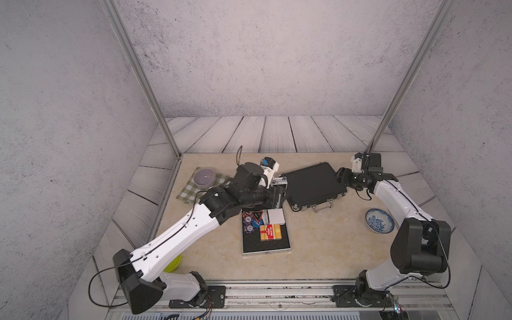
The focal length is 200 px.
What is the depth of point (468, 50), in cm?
65.7
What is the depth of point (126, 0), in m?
0.709
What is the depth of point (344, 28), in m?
0.780
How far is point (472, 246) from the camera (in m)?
0.659
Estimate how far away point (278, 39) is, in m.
0.809
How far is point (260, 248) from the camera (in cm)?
84.2
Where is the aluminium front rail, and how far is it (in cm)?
(273, 298), 75.7 cm
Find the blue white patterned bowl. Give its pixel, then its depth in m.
(375, 220), 0.934 m
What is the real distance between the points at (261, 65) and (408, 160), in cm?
79.9
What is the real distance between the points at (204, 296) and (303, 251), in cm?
41.8
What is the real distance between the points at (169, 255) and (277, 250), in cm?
50.4
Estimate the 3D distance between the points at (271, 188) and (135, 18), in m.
0.804
